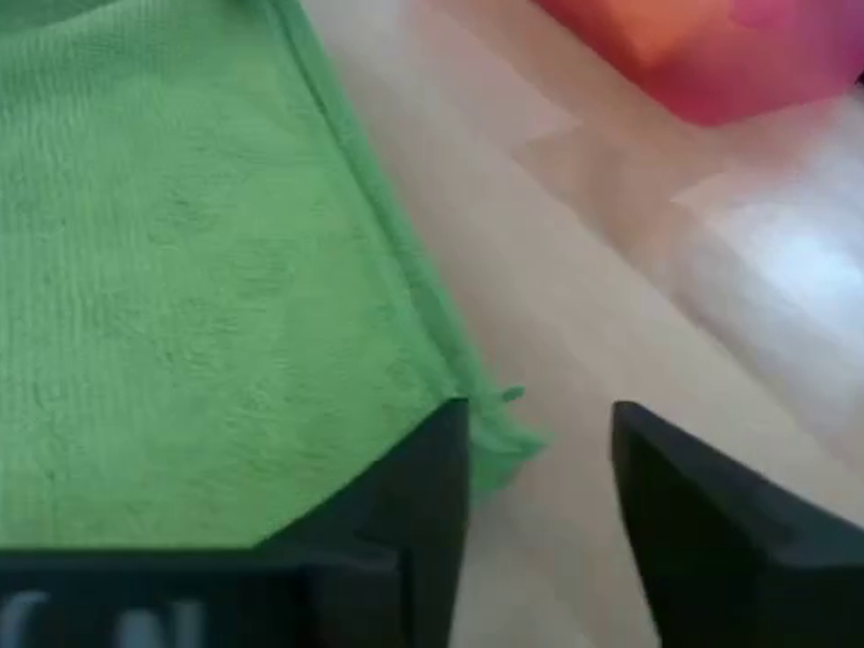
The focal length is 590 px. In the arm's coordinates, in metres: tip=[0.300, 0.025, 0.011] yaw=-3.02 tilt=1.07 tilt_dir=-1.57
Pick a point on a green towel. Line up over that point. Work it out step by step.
Green towel: at (195, 342)
Going straight down, the gripper lands at: (524, 484)
Error right in the picture ≈ -0.076 m
Error up in the picture ≈ 0.024 m
Picture right, in the arm's axes = (cos(yaw), sin(yaw)) = (cos(-3.02), sin(-3.02)) = (-0.993, -0.121)
Picture up, in the arm's axes = (-sin(yaw), cos(yaw)) = (0.121, -0.993)
Move = error right × picture right + error up × picture up = -0.076 × (-0.993, -0.121) + 0.024 × (0.121, -0.993) = (0.078, -0.015) m
Target = tip + move = (0.300, 0.025) + (0.078, -0.015) = (0.378, 0.010) m
Length of the move = √(0.078² + (-0.015)²) = 0.079 m
Lined up before moving (within 0.02 m)? 0.079 ≥ 0.02, so no
